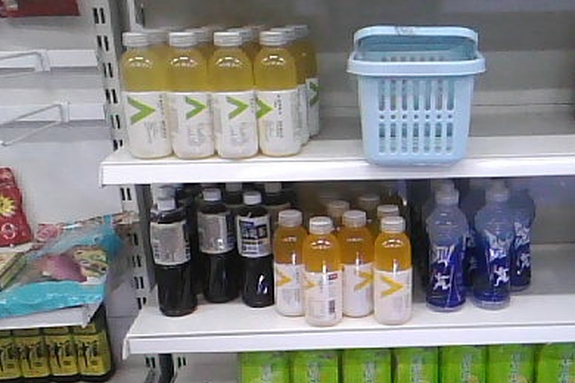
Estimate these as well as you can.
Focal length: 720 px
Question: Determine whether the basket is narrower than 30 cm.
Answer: Yes

